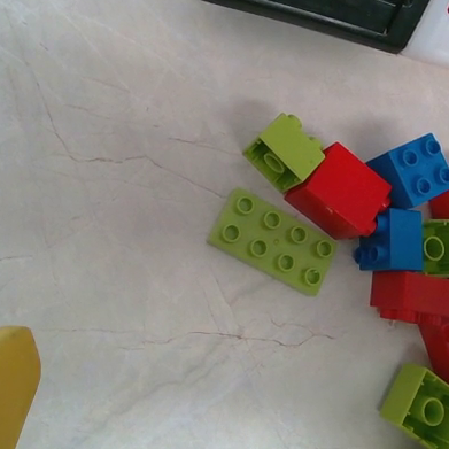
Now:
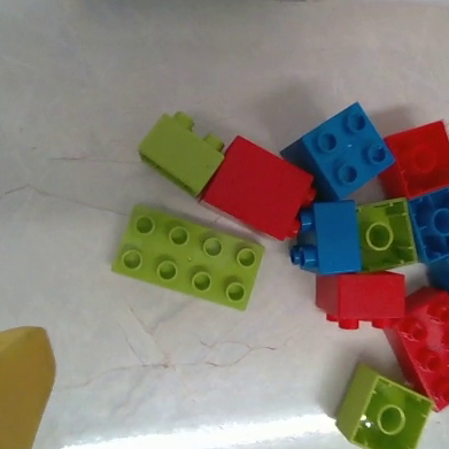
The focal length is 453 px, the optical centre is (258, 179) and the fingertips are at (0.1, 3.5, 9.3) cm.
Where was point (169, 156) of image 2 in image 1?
[282, 146]
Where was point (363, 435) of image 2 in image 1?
[410, 421]
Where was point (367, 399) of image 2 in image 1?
[416, 388]
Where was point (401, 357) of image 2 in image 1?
[439, 361]
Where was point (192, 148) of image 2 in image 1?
[301, 144]
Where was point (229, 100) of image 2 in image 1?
[316, 119]
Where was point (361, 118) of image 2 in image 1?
[436, 145]
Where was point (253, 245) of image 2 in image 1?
[329, 240]
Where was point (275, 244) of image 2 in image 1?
[343, 244]
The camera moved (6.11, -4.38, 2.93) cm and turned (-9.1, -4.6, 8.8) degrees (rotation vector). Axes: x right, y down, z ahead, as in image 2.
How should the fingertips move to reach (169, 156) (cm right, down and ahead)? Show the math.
Same point in image 1: (282, 146)
Lens distortion: small
Without the rotation = (282, 146) rotated by (9.1, 4.6, -8.8) degrees = (309, 66)
Shift in x = 309 − 169 = 140 px
Pixels from centre = 309 − 258 = 51 px
Depth = (focal length × move right − pixels from centre × move ahead) ÷ shift = (453 × 6.11 − 51 × 2.93) ÷ 140 = (2767.83 − 149.43) ÷ 140 = 2618.4 ÷ 140 = 18.7 cm
Right of the camera = (x − centre x) × depth ÷ focal length = (169 − 258) × 18.7 ÷ 453 = -3.7 cm
Down from the camera = (y − centre y) × depth ÷ focal length = (156 − 179) × 18.7 ÷ 453 = -0.9 cm
Offset = (right, down, depth) − fingertips = (-3.7, -0.9, 18.7) − (0.1, 3.5, 9.3) = (-3.8, -4.4, 9.4) cm
If I closed now, would that point be between the fingertips? no
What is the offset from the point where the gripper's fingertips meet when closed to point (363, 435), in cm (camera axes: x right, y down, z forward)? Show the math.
Same point in image 1: (410, 421)
Lens distortion: small
Without the rotation = (410, 421) rotated by (9.1, 4.6, -8.8) degrees = (469, 314)
Shift in y = 314 − 435 = -121 px
Pixels from centre = 314 − 179 = 135 px
Depth = (focal length × move down − pixels from centre × move ahead) ÷ shift = (453 × (-4.38) − 135 × 2.93) ÷ (-121) = (-1984.14 − 395.55) ÷ (-121) = -2379.69 ÷ (-121) = 19.7 cm
Right of the camera ≈ 4.6 cm
Down from the camera ≈ 11.3 cm
Offset = (right, down, depth) − fingertips = (4.6, 11.3, 19.7) − (0.1, 3.5, 9.3) = (4.5, 7.8, 10.4) cm
If I closed now, would that point be between the fingertips? no
